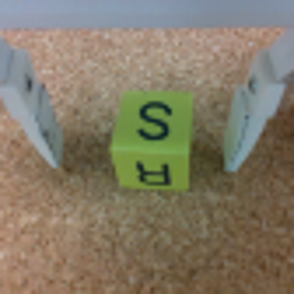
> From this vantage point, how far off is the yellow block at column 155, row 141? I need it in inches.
Approximately 6.1in
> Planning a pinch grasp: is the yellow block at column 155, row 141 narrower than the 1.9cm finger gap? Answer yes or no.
No
